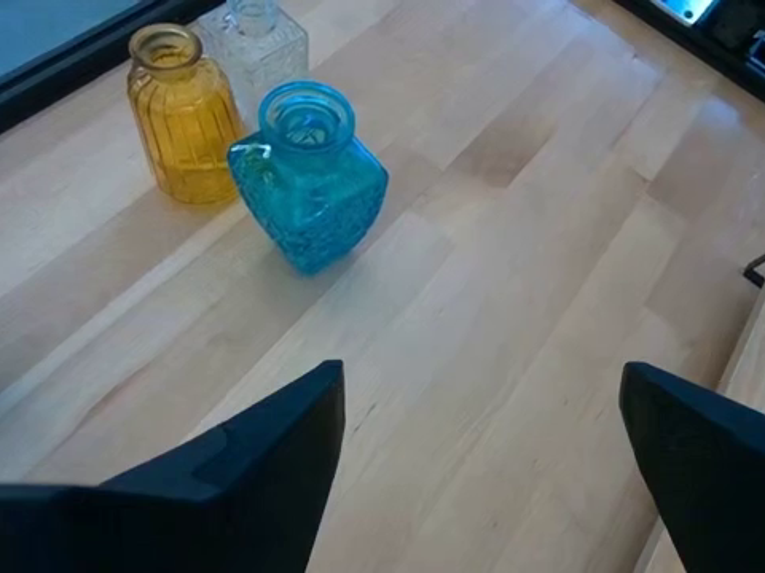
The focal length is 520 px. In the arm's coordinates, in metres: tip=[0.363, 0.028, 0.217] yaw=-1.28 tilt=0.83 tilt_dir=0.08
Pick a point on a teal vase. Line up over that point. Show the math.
Teal vase: at (308, 180)
Spot straight below the gripper: (368, 487)
Error right in the image ≈ -0.050 m
Error up in the image ≈ 0.139 m
Image right, in the arm's axes = (cos(yaw), sin(yaw)) = (cos(-1.28), sin(-1.28)) = (0.287, -0.958)
Image up, in the arm's axes = (-sin(yaw), cos(yaw)) = (0.958, 0.287)
Move = error right · image right + error up · image up = -0.050 · (0.287, -0.958) + 0.139 · (0.958, 0.287) = (0.119, 0.088) m
Goal = tip + move = (0.363, 0.028) + (0.119, 0.088) = (0.482, 0.116) m
Distance to move = √(0.119² + 0.088²) = 0.148 m
Lined up before moving (within 0.02 m)? 0.148 ≥ 0.02, so no
